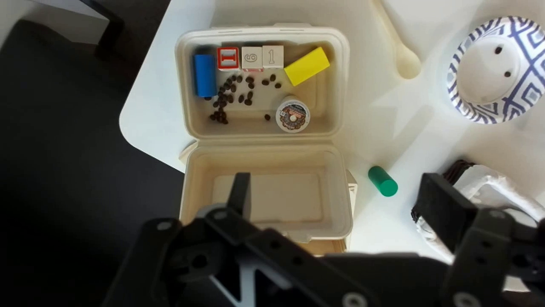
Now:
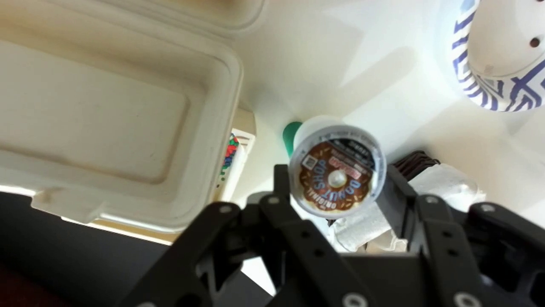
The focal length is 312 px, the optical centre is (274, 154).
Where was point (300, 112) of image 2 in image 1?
[374, 160]
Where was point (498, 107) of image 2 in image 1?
[497, 121]
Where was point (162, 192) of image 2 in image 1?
[325, 224]
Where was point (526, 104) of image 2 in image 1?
[515, 114]
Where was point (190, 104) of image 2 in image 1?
[320, 178]
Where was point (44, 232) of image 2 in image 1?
hidden
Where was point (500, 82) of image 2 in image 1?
[494, 103]
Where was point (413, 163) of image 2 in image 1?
[456, 169]
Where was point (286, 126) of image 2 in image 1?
[369, 171]
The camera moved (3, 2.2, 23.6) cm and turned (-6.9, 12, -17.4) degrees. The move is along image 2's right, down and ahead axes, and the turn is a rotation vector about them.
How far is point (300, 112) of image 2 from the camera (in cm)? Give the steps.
Match in image 1: (374, 160)
Lens distortion: small
With the camera's turn undone = (374, 160) rotated by (6.9, -12, 17.4) degrees = (306, 142)
Parallax in y = 142 - 112 = 30 px
Pixels from centre = 142 - 154 = -12 px
Depth = (focal length · move down - pixels from centre · move ahead) / parallax = (312 · 2.2 - (-12) · 23.6) / 30 = (686.4 - (-283.2)) / 30 = 969.6 / 30 = 32.3 cm
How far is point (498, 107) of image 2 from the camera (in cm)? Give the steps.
Match in image 1: (497, 121)
Lens distortion: small
With the camera's turn undone = (497, 121) rotated by (6.9, -12, 17.4) degrees = (417, 141)
Parallax in x = 417 - 498 = -81 px
Pixels from centre = 417 - 274 = 143 px
Depth = (focal length · move right - pixels from centre · move ahead) / parallax = (312 · 3 - 143 · 23.6) / (-81) = (936 - 3374.8) / (-81) = -2438.8 / (-81) = 30.1 cm
